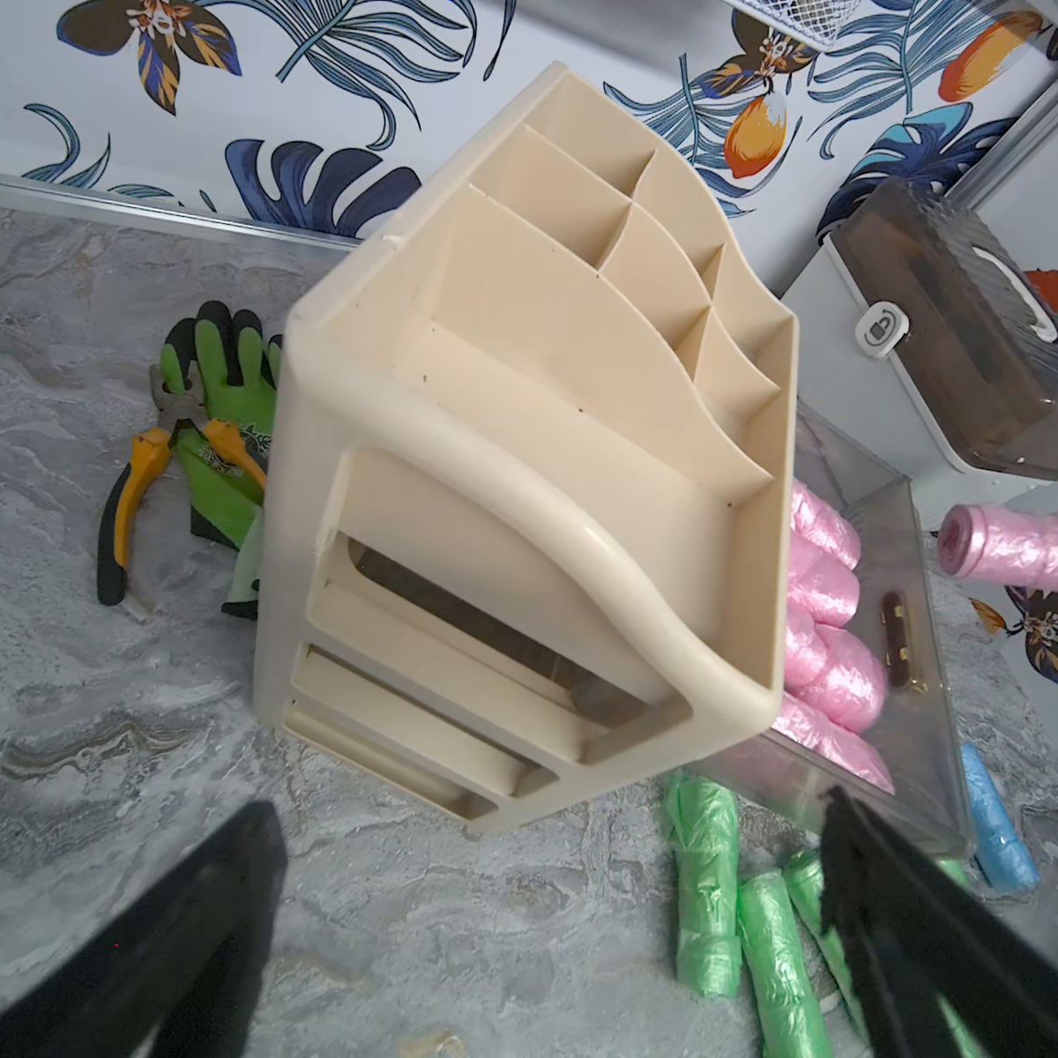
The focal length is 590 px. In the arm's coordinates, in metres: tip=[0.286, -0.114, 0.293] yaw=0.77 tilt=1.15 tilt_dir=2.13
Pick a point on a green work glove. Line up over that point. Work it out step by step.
Green work glove: pixel (224, 500)
Spot straight below the gripper: (326, 924)
Offset right in the image ≈ -0.109 m
Offset up in the image ≈ 0.206 m
Image right, in the arm's axes = (cos(yaw), sin(yaw)) = (cos(0.77), sin(0.77)) = (0.718, 0.696)
Image up, in the arm's axes = (-sin(yaw), cos(yaw)) = (-0.696, 0.718)
Move = offset right · image right + offset up · image up = -0.109 · (0.718, 0.696) + 0.206 · (-0.696, 0.718) = (-0.222, 0.072) m
Goal = tip + move = (0.286, -0.114) + (-0.222, 0.072) = (0.064, -0.042) m
Distance to move = √((-0.222)² + 0.072²) = 0.233 m
Lined up before moving (within 0.02 m)? 0.233 ≥ 0.02, so no
